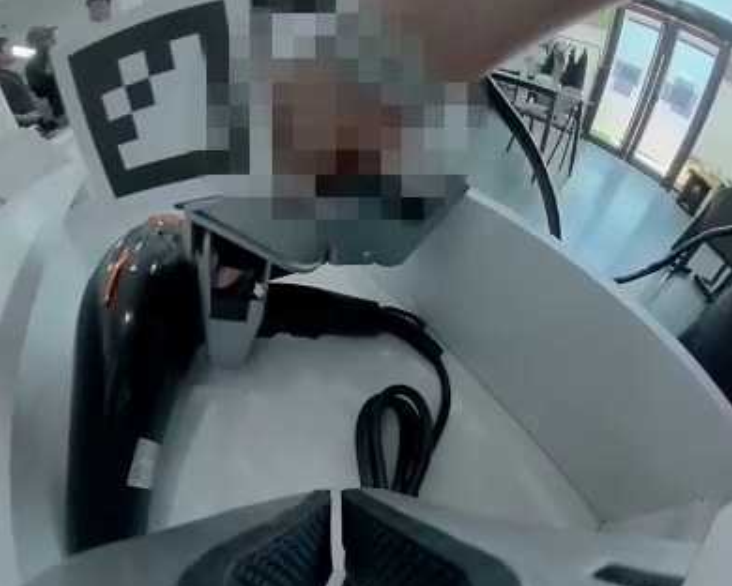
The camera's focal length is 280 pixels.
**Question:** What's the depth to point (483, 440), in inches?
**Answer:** 7in

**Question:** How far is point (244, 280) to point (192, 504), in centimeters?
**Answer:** 14cm

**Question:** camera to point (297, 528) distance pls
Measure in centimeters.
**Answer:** 6cm

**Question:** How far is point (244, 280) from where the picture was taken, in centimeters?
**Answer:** 14cm

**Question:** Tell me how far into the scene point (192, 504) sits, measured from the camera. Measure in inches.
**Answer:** 5in

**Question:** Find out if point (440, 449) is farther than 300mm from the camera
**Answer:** no

